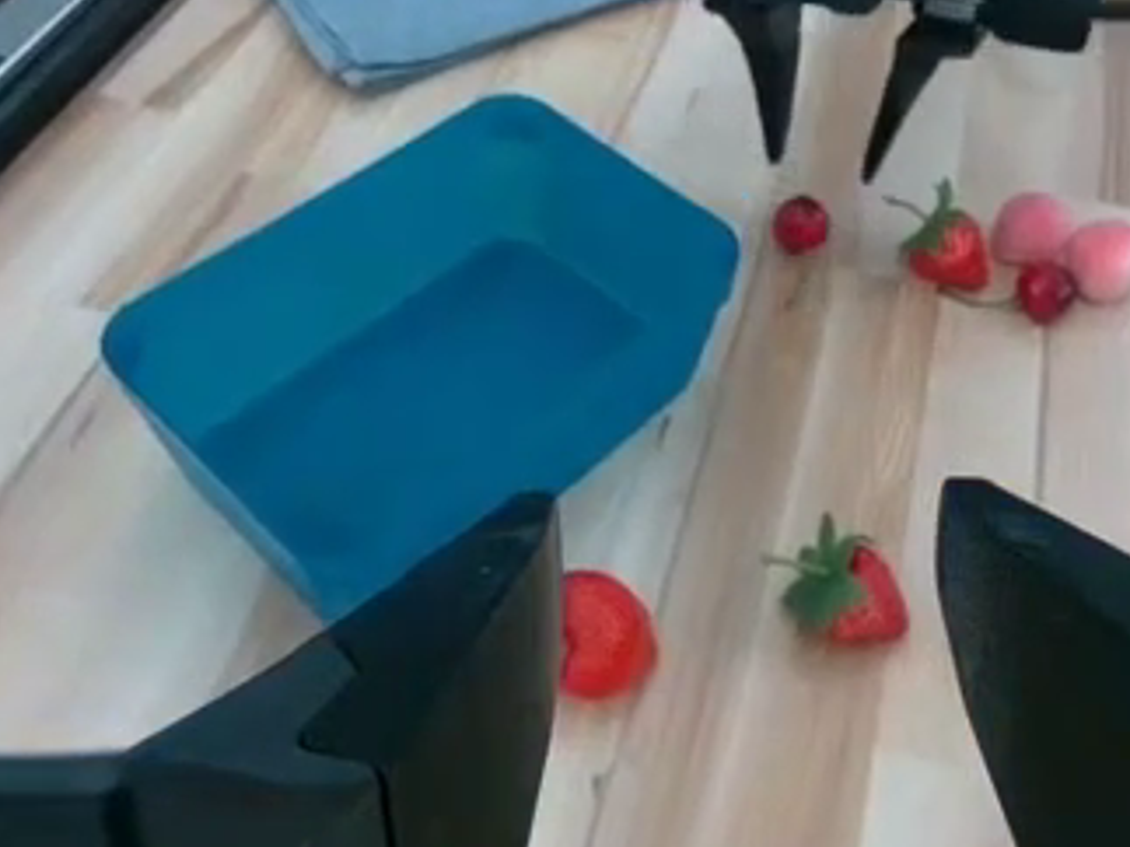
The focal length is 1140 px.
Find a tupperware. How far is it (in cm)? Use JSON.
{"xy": [400, 362], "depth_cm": 43.5}
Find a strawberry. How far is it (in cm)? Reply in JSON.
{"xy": [844, 593], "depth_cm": 35.4}
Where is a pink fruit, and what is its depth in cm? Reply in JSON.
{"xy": [1030, 222], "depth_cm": 47.9}
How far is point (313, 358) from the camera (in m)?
0.43
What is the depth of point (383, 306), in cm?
44.7
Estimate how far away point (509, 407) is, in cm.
42.5
